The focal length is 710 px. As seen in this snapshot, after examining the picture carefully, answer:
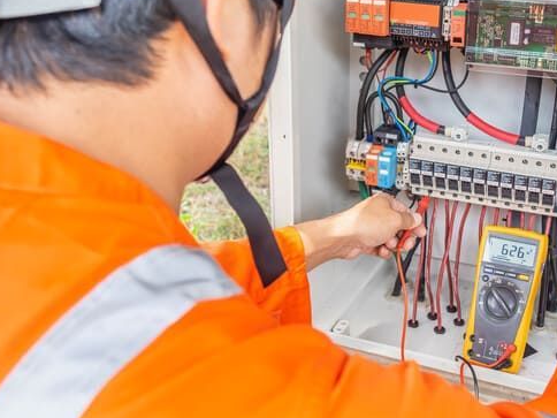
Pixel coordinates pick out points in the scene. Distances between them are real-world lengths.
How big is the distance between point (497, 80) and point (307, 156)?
446mm

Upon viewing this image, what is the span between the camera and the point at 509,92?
149 cm

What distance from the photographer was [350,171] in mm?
1511

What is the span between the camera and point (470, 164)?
1.39 m

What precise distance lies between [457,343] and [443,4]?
2.33ft

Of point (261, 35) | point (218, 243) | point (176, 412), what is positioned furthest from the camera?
point (218, 243)

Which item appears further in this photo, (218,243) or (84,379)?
(218,243)

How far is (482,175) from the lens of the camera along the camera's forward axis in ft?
4.54

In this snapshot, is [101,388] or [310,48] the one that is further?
[310,48]

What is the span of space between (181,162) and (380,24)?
758mm

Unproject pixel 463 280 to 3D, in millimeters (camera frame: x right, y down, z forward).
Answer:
(448, 174, 1679)

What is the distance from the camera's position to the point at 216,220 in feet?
9.88

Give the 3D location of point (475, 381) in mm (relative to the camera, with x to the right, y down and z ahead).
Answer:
(378, 331, 1328)

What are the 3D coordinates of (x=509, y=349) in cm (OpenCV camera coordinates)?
(45, 28, 135)

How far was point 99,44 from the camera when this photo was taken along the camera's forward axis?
2.18 ft

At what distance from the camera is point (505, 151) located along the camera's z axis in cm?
135

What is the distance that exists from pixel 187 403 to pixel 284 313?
671mm

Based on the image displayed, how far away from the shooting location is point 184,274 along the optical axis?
23.5 inches

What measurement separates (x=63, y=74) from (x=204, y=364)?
31 cm

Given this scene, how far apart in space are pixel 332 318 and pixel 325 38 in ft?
1.99

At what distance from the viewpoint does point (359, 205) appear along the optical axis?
133cm

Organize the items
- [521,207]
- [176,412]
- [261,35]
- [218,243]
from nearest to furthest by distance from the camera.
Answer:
[176,412], [261,35], [218,243], [521,207]

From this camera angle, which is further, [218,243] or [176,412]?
[218,243]
